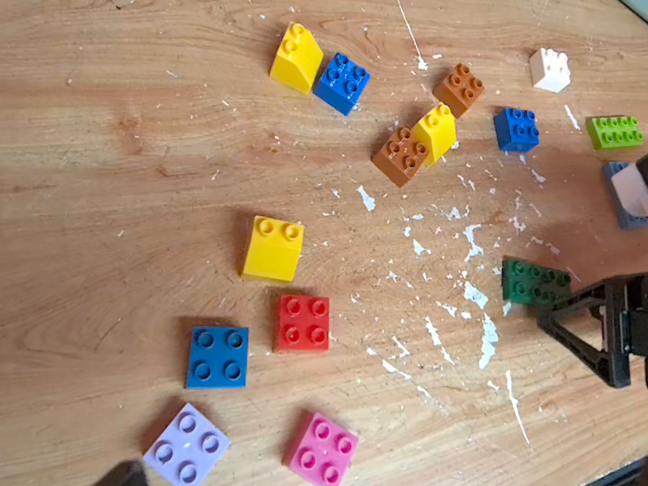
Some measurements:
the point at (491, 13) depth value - 46.6 centimetres
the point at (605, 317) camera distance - 31.6 centimetres
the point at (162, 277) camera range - 31.8 centimetres
